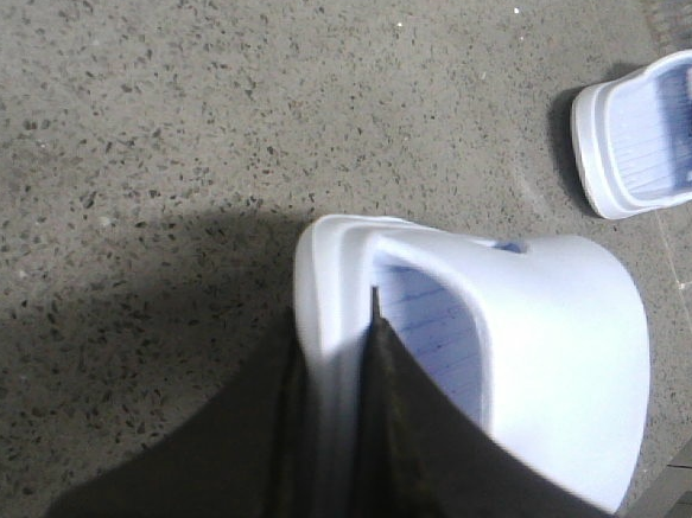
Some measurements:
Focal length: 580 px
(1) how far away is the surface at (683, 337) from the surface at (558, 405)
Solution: 29.5 centimetres.
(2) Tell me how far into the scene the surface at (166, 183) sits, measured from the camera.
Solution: 18.3 centimetres.
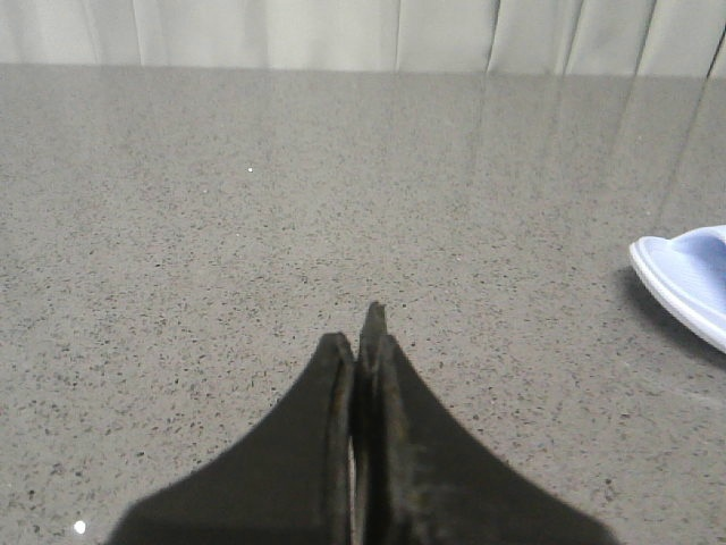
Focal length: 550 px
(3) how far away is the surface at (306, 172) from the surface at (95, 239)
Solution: 17.5 centimetres.
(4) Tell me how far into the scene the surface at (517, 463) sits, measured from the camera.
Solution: 24.6 centimetres.
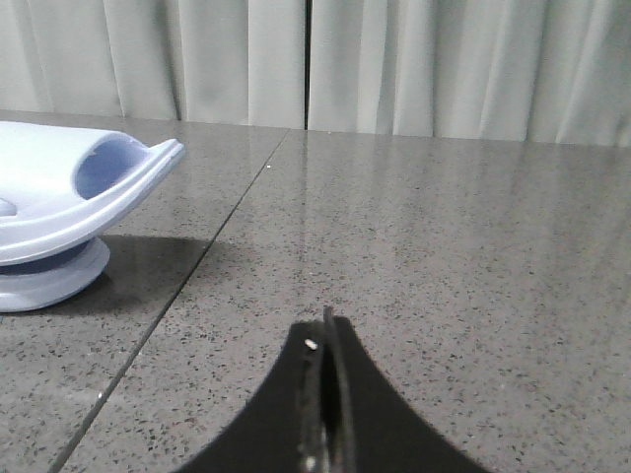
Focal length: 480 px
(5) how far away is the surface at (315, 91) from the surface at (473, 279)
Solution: 46.0 centimetres.
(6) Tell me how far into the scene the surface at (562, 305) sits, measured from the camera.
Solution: 30.7 centimetres.
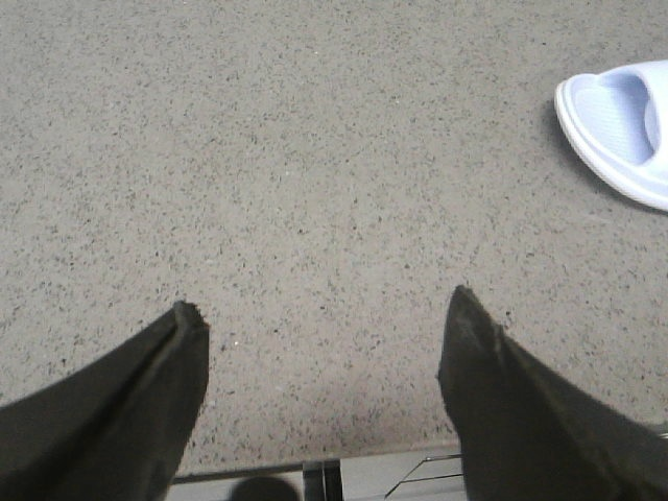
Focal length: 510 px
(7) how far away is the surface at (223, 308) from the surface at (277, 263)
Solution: 4.0 centimetres.
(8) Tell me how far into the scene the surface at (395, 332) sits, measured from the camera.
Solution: 27.9 centimetres.
